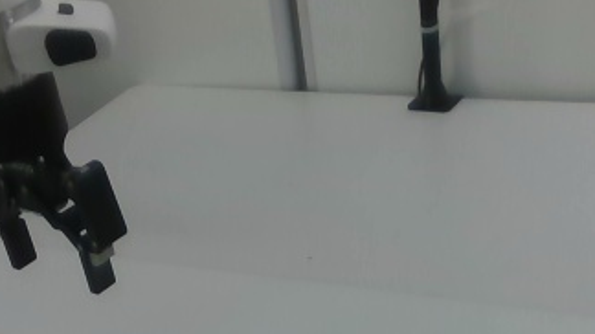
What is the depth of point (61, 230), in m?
0.81
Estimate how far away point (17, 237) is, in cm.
88.5
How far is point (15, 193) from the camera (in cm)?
83.1
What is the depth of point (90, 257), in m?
0.82
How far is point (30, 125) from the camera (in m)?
0.77
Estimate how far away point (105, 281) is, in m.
0.83
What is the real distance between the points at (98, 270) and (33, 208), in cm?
6.6
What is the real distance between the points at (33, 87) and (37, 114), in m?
0.02
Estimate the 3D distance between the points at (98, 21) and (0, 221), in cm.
19.3
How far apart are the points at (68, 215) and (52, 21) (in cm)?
14.1
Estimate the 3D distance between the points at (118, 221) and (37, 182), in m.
0.07
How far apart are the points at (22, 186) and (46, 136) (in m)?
0.04
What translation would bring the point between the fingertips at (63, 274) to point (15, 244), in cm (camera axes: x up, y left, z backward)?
2.4, 4.0, -1.1
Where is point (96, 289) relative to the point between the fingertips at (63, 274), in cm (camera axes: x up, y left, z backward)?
-1.3, -3.2, 3.8
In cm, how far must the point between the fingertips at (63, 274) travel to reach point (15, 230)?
5.3
